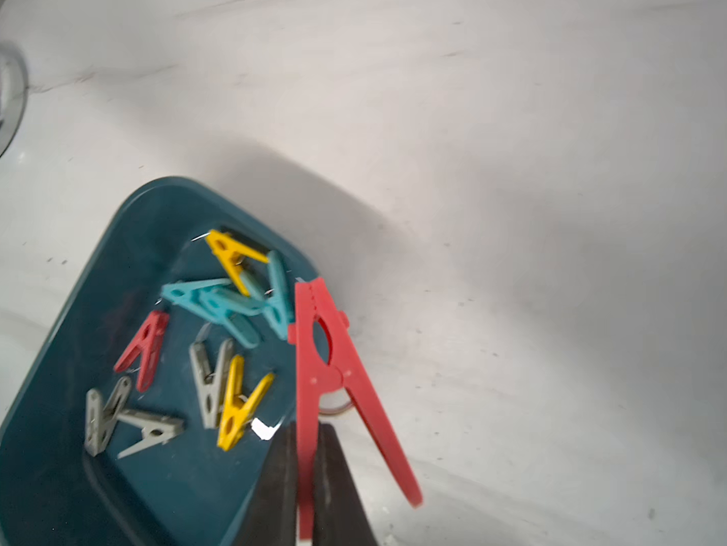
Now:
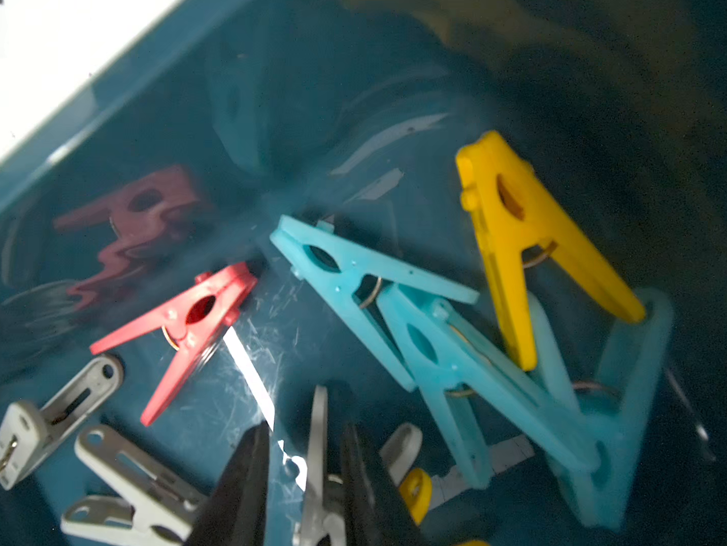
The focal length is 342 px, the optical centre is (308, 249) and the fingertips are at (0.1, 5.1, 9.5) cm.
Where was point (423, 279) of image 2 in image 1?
[209, 282]
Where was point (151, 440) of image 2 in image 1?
[147, 403]
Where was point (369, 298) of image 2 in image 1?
[195, 299]
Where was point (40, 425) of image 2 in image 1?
[102, 414]
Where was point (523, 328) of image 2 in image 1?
[240, 282]
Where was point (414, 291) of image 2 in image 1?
[206, 287]
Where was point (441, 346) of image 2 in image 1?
[218, 302]
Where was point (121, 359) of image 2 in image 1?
[130, 374]
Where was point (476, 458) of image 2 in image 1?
[243, 335]
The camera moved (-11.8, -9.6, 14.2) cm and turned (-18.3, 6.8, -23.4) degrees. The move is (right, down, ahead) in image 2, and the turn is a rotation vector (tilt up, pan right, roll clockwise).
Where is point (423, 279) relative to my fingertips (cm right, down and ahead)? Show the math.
Same point in image 1: (209, 282)
Lens distortion: small
With the camera's turn undone = (209, 282) rotated by (18.3, -6.8, 23.4) degrees = (177, 118)
Disparity in x = 177 − 423 = -246 px
Pixels from centre = 177 − 308 = -131 px
Depth = (focal length × move right − pixels from centre × move ahead) ÷ disparity = (342 × (-11.8) − (-131) × 14.2) ÷ (-246) = (-4035.6 − (-1860.2)) ÷ (-246) = -2175.4 ÷ (-246) = 8.8 cm
Right of the camera = (x − centre x) × depth ÷ focal length = (423 − 308) × 8.8 ÷ 342 = 3.0 cm
Down from the camera = (y − centre y) × depth ÷ focal length = (279 − 249) × 8.8 ÷ 342 = 0.8 cm
Offset = (right, down, depth) − fingertips = (3.0, 0.8, 8.8) − (0.1, 5.1, 9.5) = (2.9, -4.3, -0.7) cm
Between the fingers? no
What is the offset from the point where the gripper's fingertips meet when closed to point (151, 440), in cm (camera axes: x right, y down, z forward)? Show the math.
Same point in image 1: (147, 403)
Lens distortion: small
With the camera's turn undone = (147, 403) rotated by (18.3, -6.8, 23.4) degrees = (78, 210)
Disparity in y = 210 − 440 = -230 px
Pixels from centre = 210 − 249 = -39 px
Depth = (focal length × move down − pixels from centre × move ahead) ÷ disparity = (342 × (-9.6) − (-39) × 14.2) ÷ (-230) = (-3283.2 − (-553.8)) ÷ (-230) = -2729.4 ÷ (-230) = 11.9 cm
Right of the camera ≈ -5.5 cm
Down from the camera ≈ 6.2 cm
Offset = (right, down, depth) − fingertips = (-5.5, 6.2, 11.9) − (0.1, 5.1, 9.5) = (-5.6, 1.1, 2.4) cm
Between the fingers? no
